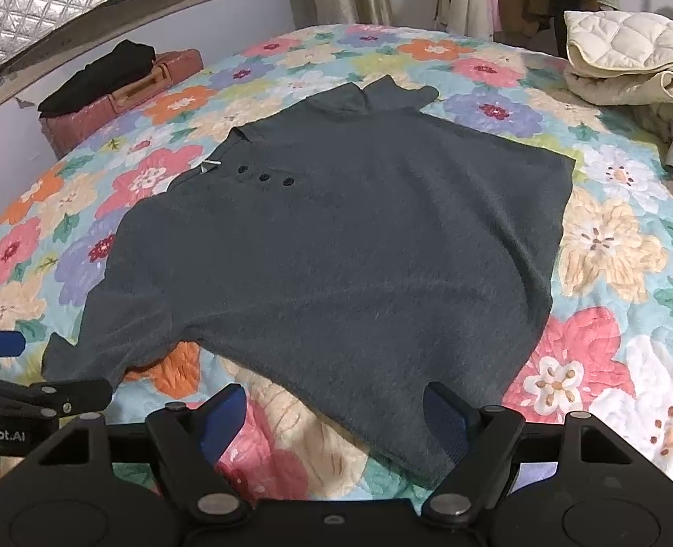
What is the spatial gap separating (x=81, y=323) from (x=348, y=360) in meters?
0.292

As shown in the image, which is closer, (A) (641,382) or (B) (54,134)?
(A) (641,382)

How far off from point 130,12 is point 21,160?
0.559 meters

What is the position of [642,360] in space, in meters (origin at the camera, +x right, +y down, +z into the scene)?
(0.258, 0.067, 0.250)

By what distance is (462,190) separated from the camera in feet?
1.300

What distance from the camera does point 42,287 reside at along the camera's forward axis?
414mm

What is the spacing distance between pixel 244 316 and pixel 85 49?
1.113 metres

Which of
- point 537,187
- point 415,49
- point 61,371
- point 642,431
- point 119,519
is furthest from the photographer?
point 415,49

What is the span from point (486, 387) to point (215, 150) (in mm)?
473

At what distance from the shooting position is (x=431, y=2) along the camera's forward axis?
1325 mm

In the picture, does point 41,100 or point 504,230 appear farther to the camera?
point 41,100

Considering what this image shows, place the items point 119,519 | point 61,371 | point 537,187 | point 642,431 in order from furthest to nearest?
point 537,187 → point 61,371 → point 642,431 → point 119,519

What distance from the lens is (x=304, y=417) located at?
0.849ft

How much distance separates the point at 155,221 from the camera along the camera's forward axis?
423mm

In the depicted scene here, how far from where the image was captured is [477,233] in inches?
13.92

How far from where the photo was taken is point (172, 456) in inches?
2.63

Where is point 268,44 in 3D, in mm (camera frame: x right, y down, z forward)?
(-184, -640, 947)

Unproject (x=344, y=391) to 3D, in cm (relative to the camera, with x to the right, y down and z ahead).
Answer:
(0.6, 7.9, 25.6)

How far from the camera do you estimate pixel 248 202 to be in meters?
0.430

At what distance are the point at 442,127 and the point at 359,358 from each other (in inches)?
13.89

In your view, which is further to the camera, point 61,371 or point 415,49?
point 415,49

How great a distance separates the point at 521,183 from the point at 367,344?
0.864 feet

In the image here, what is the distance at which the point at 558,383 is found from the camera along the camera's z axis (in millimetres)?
257
